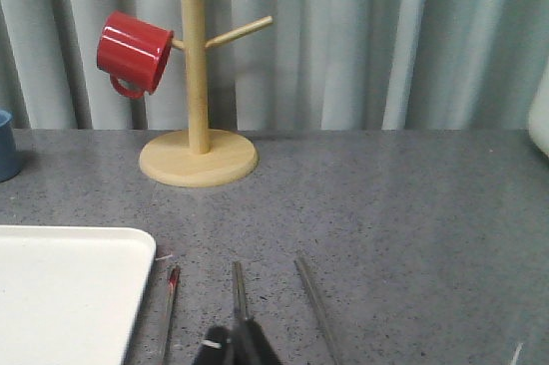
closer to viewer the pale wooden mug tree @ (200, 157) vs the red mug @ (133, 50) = the red mug
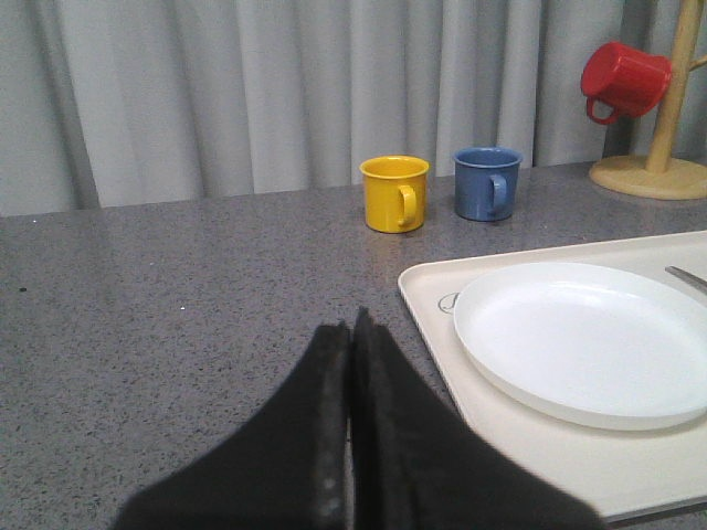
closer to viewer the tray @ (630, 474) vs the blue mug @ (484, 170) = the tray
